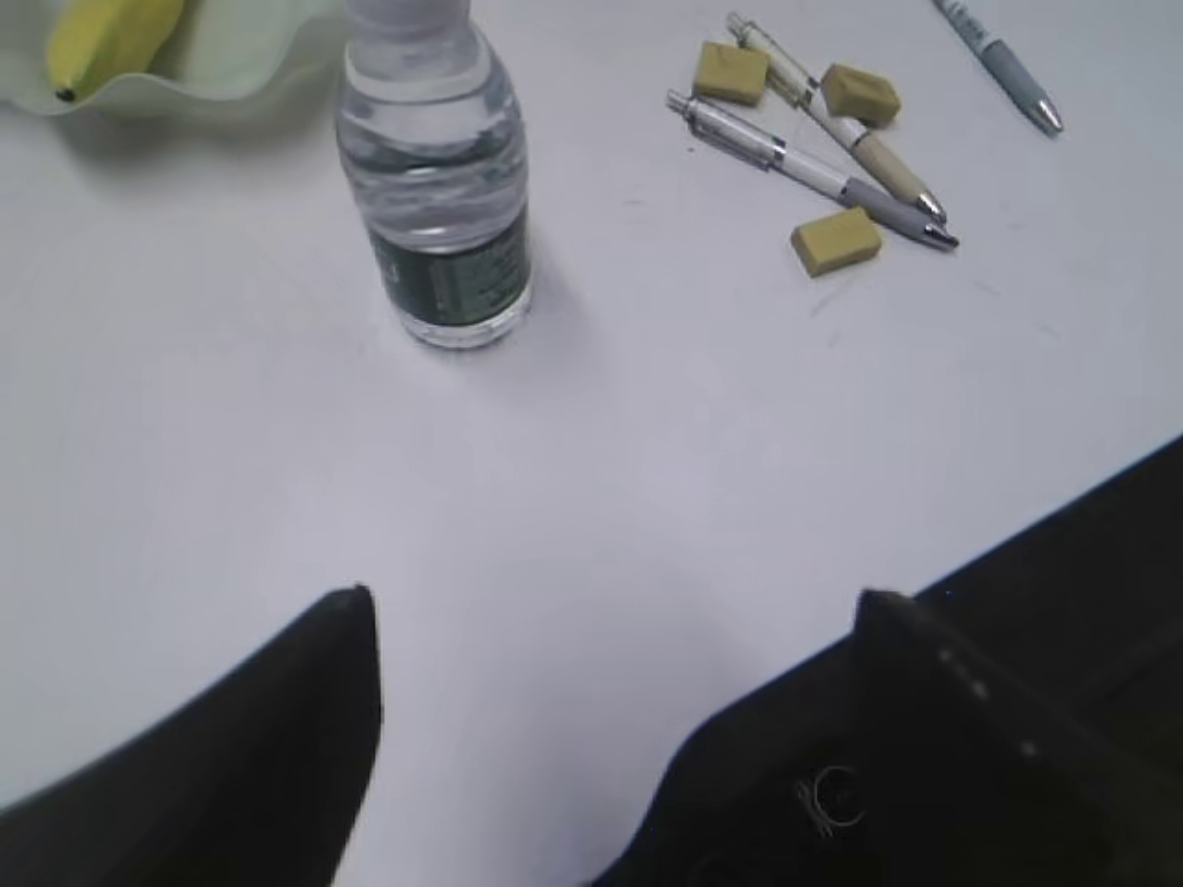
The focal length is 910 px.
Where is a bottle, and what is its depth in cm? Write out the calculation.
Location: (429, 115)
Endpoints: (346, 176), (525, 170)
Size in pixels = √((525 − 346)² + (176 − 170)²) = 179 px
Physical size ≈ 5.5 cm
Distance from the camera = focal length × physical size / size in pixels = 910 × 5.5 / 179 = 28.0 cm
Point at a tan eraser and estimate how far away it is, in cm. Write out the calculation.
Location: (836, 241)
Endpoints: (799, 254), (874, 228)
Size in pixels = √((874 − 799)² + (254 − 228)²) = 79 px
Physical size ≈ 3.5 cm
Distance from the camera = focal length × physical size / size in pixels = 910 × 3.5 / 79 = 40.3 cm
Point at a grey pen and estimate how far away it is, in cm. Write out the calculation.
Location: (712, 124)
Endpoints: (668, 101), (955, 245)
Size in pixels = √((955 − 668)² + (245 − 101)²) = 321 px
Physical size ≈ 14.5 cm
Distance from the camera = focal length × physical size / size in pixels = 910 × 14.5 / 321 = 41.1 cm
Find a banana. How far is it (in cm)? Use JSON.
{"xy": [104, 37], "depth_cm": 36.9}
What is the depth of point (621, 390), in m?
0.37
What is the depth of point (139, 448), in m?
0.35
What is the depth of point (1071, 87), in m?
0.44
